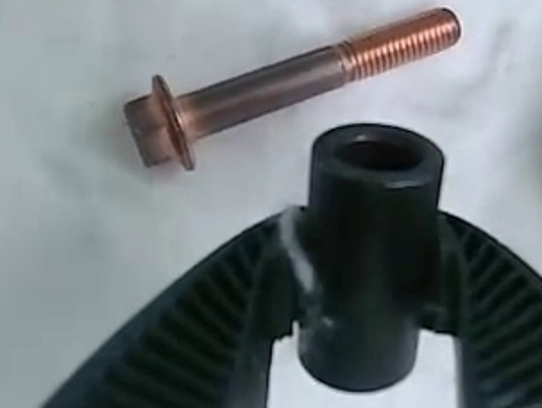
What's nearer the camera in this picture, the surface at x=185, y=38 or the surface at x=235, y=405?
For the surface at x=185, y=38 versus the surface at x=235, y=405, closer to the camera is the surface at x=235, y=405.
Give the depth of the surface at x=304, y=183 relative to the camera. Round it.
The surface at x=304, y=183 lies at roughly 0.18 meters from the camera.
Which of the surface at x=129, y=253 and the surface at x=170, y=373 is the camera farther from?
Between the surface at x=129, y=253 and the surface at x=170, y=373, the object deeper in the scene is the surface at x=129, y=253.
Which would the camera see as farther away: the surface at x=122, y=374 or the surface at x=491, y=79?
Between the surface at x=122, y=374 and the surface at x=491, y=79, the more distant from the lens is the surface at x=491, y=79.
I need the actual distance from the surface at x=129, y=253 to the surface at x=491, y=79, not the on-screen one. Round it.
A string stretched from the surface at x=129, y=253 to the surface at x=491, y=79 would measure 0.09 meters.
What distance separates the surface at x=304, y=183 from the surface at x=170, y=373? Round it.
The distance of the surface at x=304, y=183 from the surface at x=170, y=373 is about 0.08 meters.
The surface at x=122, y=374 from the surface at x=185, y=38, distance? Round it.
The estimated distance from the surface at x=185, y=38 to the surface at x=122, y=374 is 0.10 meters.
